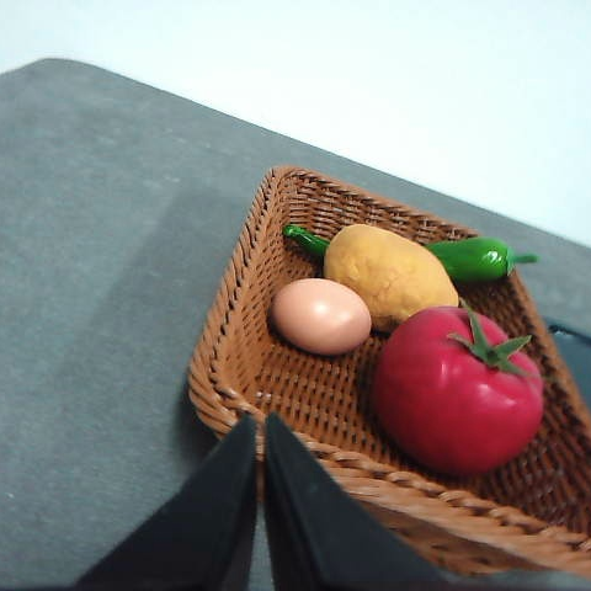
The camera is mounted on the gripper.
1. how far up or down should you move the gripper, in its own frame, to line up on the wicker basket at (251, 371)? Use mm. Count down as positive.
69
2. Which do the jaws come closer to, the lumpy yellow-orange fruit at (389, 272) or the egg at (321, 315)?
egg
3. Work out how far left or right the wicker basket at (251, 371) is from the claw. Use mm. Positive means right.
-6
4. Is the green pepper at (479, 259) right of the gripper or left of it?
right
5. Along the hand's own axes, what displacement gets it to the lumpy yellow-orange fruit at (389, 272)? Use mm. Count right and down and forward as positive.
(78, 36, 221)
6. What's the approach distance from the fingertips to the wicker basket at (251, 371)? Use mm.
157
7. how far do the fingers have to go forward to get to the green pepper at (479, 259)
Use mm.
273
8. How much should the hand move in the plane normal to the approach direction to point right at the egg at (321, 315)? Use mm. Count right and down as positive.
(33, 49)
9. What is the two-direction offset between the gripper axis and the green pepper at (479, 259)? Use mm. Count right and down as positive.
(153, 43)
